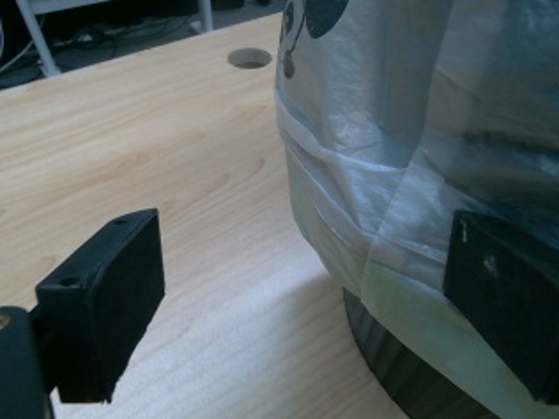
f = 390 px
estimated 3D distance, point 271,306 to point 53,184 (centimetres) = 19.6
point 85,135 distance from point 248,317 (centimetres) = 22.7
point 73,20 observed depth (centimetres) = 175.4
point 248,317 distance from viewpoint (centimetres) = 22.2
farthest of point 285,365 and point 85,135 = point 85,135
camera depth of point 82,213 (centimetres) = 27.1
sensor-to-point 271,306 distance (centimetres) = 22.7
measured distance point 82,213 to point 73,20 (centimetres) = 191.3
